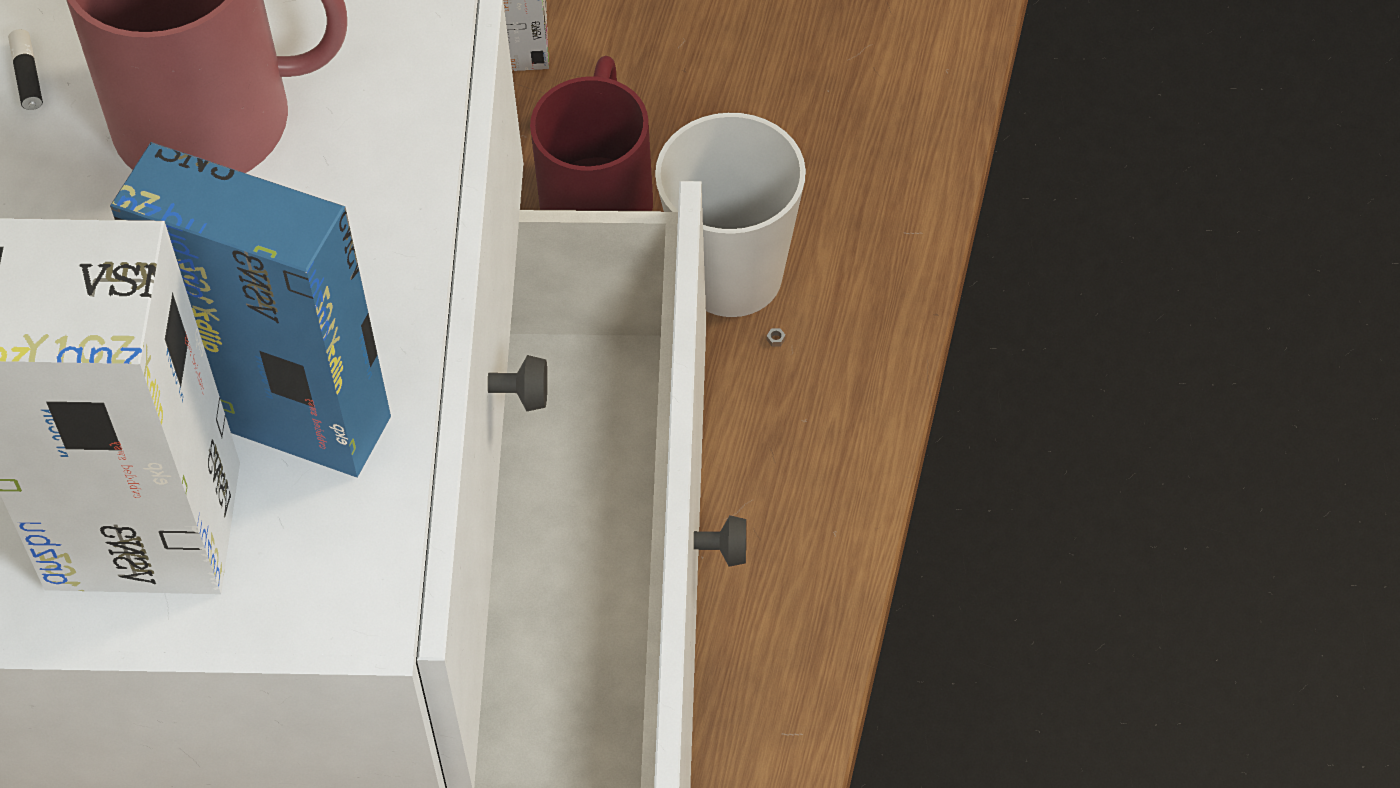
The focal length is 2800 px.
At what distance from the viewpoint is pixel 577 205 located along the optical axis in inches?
65.44

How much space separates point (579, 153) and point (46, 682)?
0.620 metres

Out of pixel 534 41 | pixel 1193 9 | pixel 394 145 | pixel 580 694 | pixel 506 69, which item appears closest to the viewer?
pixel 394 145

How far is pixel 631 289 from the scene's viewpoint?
5.281ft

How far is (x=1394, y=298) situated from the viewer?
265.8 cm

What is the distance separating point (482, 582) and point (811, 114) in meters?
0.509

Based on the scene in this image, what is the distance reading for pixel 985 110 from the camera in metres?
1.749

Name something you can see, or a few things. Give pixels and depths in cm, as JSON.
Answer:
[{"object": "box", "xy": [109, 411], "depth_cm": 108.8}]

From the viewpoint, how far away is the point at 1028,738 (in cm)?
242.3

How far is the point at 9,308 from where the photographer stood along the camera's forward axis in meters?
1.071

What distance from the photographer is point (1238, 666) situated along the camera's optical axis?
2.455 metres

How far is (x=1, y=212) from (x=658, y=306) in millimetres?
429

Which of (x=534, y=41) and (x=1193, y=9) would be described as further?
(x=1193, y=9)

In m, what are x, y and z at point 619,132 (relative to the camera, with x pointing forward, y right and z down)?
(1.703, -0.049, -0.159)

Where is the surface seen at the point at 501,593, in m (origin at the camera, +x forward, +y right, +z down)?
(1.561, -0.111, 0.111)

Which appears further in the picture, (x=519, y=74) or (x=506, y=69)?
(x=519, y=74)

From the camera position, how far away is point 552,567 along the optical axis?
1.569 metres

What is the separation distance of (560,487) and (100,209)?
367 mm
